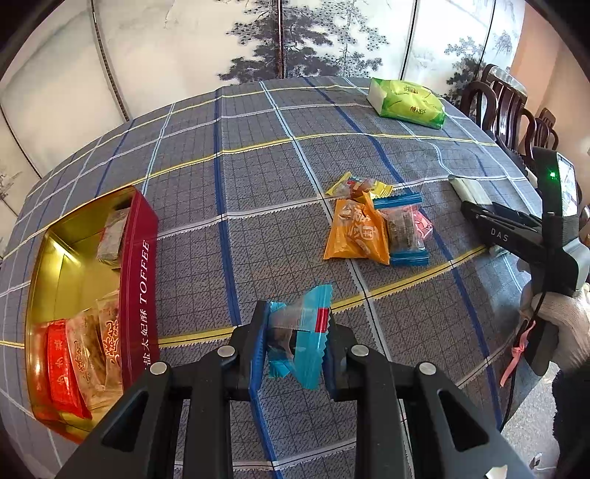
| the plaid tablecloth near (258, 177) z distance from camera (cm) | 24.0 |
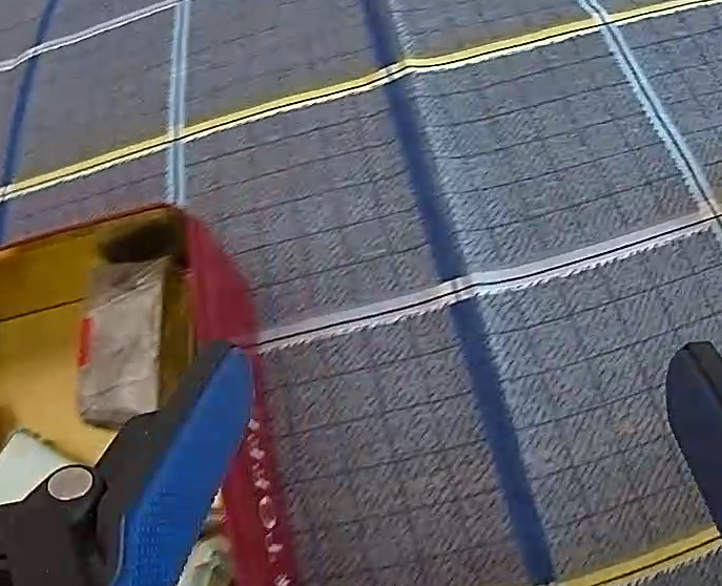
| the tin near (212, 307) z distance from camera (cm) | 19.7 |
